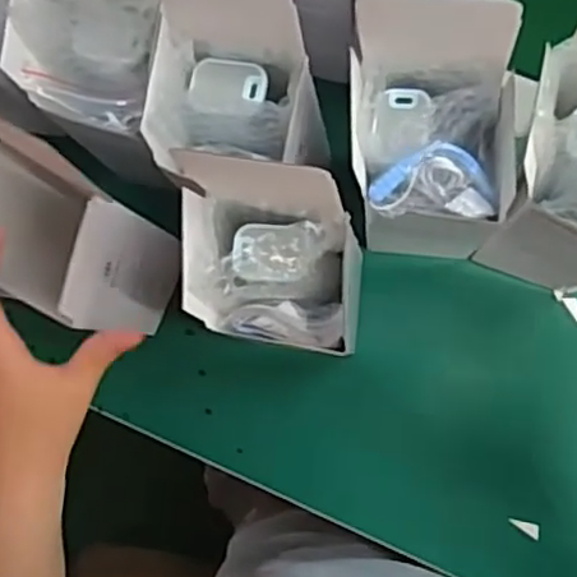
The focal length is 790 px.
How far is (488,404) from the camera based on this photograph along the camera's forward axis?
57.4 centimetres

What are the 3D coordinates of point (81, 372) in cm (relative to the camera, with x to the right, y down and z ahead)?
(-10.8, 4.4, 41.4)

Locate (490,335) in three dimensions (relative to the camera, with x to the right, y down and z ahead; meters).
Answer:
(0.147, 0.034, 0.568)

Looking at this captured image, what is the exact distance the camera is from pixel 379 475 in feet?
1.937

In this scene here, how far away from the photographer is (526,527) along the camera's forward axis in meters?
0.524

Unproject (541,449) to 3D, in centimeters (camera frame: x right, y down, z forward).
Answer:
(18.1, 11.6, 55.8)

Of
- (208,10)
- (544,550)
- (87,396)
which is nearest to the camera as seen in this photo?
(208,10)

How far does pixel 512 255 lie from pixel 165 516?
835 millimetres

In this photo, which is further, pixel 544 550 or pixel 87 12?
pixel 544 550

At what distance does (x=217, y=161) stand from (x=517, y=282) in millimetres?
261

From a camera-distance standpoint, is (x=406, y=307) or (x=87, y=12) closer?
(x=87, y=12)

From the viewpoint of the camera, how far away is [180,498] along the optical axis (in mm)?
1219

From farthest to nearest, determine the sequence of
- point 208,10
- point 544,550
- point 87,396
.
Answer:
point 544,550
point 87,396
point 208,10

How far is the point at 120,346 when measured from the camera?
1.345 feet

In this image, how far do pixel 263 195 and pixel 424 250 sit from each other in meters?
0.191

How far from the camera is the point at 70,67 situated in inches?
16.99

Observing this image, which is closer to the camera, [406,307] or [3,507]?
[3,507]

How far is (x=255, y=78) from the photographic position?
1.354 ft

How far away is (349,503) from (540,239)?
23.8 centimetres

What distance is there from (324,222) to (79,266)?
12.2 cm

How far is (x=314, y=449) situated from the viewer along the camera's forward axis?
1.939ft

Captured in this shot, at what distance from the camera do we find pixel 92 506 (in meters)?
1.190

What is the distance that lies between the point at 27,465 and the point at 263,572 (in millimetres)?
201
